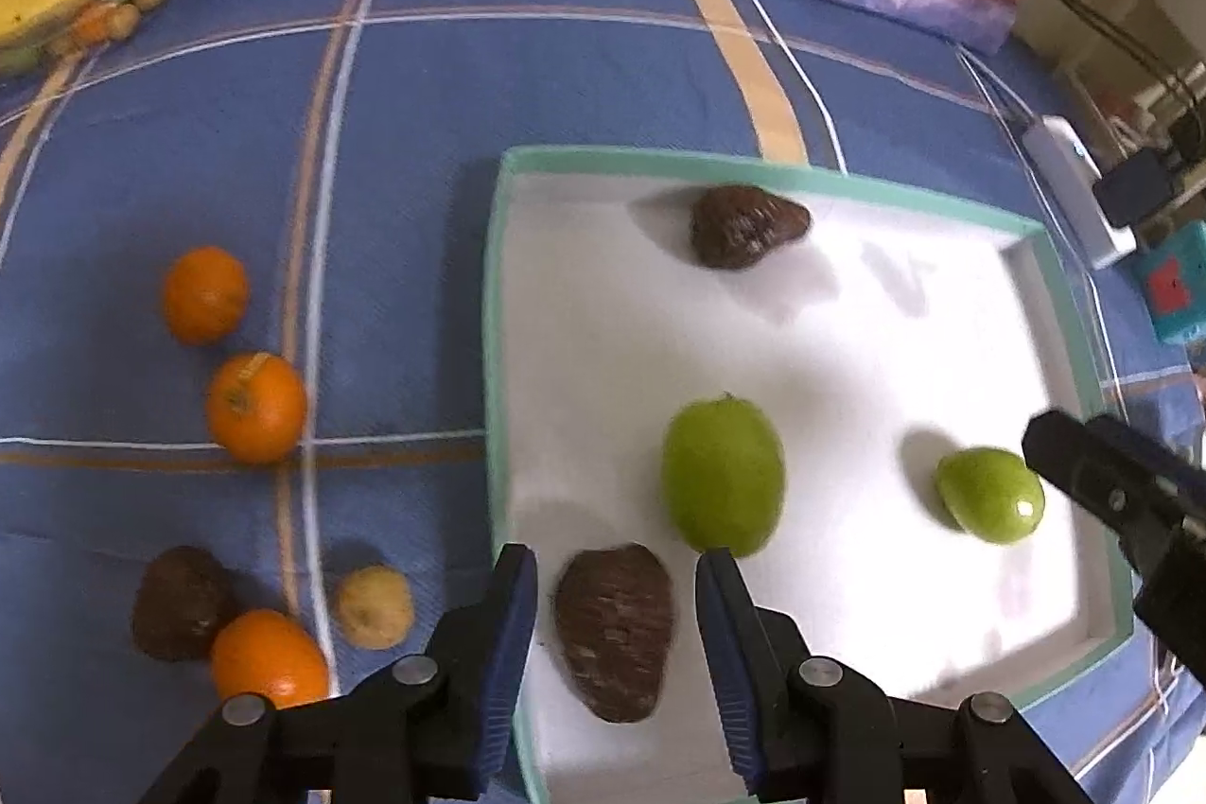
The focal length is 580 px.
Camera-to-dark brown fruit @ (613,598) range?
0.15 m
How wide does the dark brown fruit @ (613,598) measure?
0.03 m
